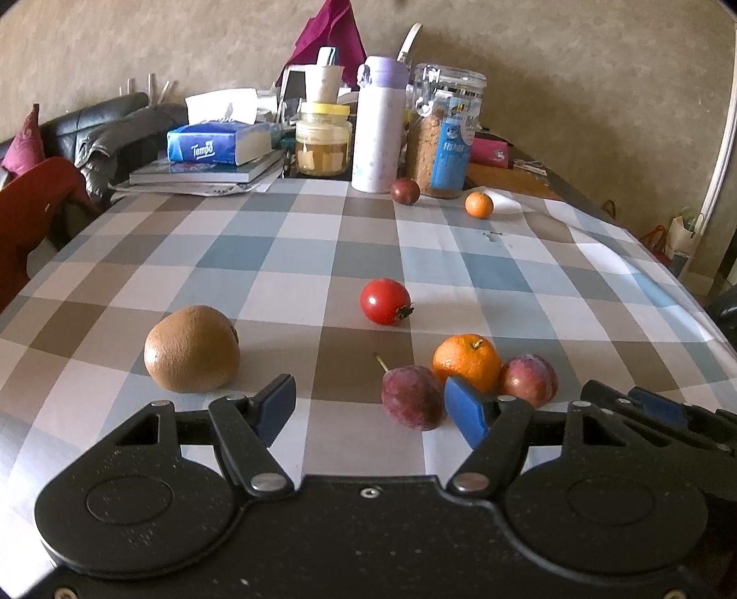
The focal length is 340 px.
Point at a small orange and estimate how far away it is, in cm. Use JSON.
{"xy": [472, 356], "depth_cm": 19.1}
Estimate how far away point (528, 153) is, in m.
1.457
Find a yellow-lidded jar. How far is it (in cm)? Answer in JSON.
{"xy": [323, 134], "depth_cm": 46.1}
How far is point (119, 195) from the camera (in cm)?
43.1
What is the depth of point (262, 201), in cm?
41.7
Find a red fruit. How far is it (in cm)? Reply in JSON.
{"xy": [528, 377], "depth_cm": 18.2}
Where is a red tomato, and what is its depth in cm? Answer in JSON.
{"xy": [385, 298], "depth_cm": 23.5}
